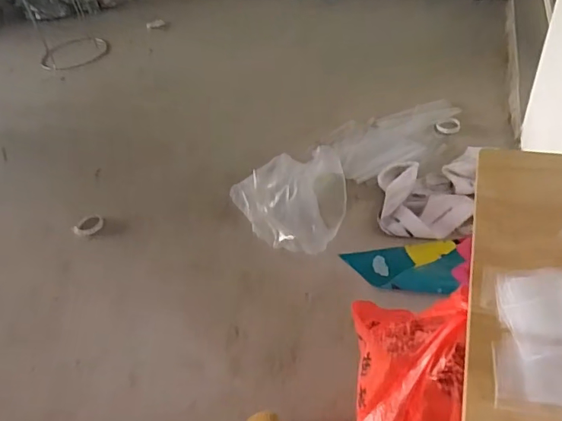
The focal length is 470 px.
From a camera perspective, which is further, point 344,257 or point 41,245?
point 41,245

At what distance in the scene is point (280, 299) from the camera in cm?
128.8

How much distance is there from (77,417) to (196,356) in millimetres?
302

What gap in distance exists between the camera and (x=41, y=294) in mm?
1464

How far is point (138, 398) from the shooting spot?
113.7cm

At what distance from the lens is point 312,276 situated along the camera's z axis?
132.0 centimetres

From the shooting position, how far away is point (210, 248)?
138.6 cm

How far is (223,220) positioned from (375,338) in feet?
2.158

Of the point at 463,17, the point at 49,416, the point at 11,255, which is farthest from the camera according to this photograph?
the point at 463,17

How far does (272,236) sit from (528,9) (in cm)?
189.3

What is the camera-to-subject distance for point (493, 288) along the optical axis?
0.616 metres

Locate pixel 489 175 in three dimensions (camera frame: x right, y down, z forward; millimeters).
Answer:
(353, -59, 791)

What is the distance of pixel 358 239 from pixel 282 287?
0.875 ft

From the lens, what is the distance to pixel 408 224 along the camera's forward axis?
1.395m

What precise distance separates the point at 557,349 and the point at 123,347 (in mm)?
1025

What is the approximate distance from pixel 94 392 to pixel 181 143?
126.5 cm

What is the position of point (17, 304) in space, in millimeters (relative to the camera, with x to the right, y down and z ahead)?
(-773, 275, 1426)

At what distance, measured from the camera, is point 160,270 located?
54.09 inches

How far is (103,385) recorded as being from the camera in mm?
1175

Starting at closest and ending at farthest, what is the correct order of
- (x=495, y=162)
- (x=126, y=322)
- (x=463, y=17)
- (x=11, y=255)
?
(x=495, y=162) → (x=126, y=322) → (x=11, y=255) → (x=463, y=17)

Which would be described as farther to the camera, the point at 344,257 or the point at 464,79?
the point at 464,79

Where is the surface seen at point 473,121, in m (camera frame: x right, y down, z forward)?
(0.728, -0.335, 1.765)

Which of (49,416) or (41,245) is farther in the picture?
(41,245)
